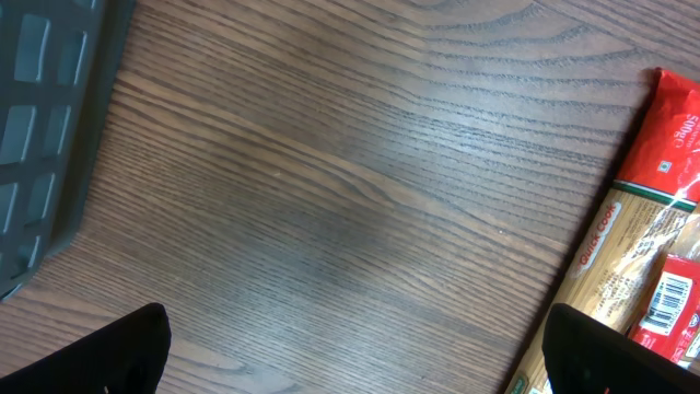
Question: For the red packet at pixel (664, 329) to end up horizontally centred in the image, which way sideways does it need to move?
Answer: left

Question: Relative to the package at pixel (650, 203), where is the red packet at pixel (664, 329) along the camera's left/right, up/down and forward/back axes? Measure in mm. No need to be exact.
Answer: 1 mm to the right, 68 mm down, 8 mm back

